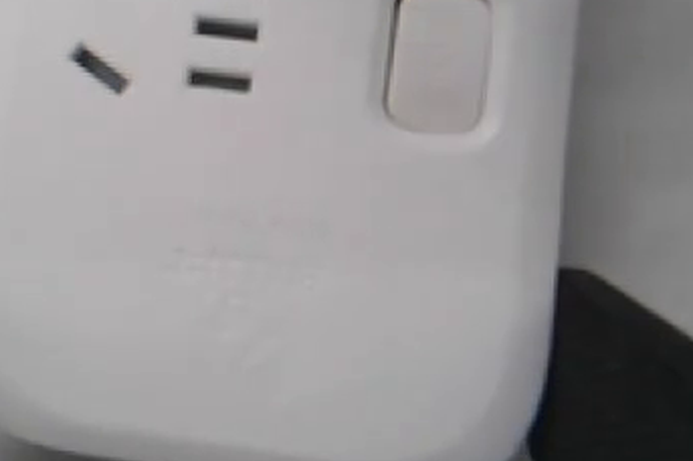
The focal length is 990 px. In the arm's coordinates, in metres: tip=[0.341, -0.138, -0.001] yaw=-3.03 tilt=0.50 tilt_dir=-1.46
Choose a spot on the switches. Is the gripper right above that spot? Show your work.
Switches: pixel (437, 59)
Going straight down, the gripper lands at: (246, 384)
Error right in the picture: about 0.021 m
Error up in the picture: about 0.037 m
Picture right, in the arm's axes = (cos(yaw), sin(yaw)) = (cos(-3.03), sin(-3.03)) = (-0.994, -0.111)
Picture up, in the arm's axes = (-sin(yaw), cos(yaw)) = (0.111, -0.994)
Move = error right * picture right + error up * picture up = 0.021 * (-0.994, -0.111) + 0.037 * (0.111, -0.994) = (-0.017, -0.039) m
Target = tip + move = (0.341, -0.138) + (-0.017, -0.039) = (0.324, -0.177) m
Length of the move = sqrt((-0.017)^2 + (-0.039)^2) = 0.043 m
Lined up (within 0.02 m)? 0.043 >= 0.02, so no
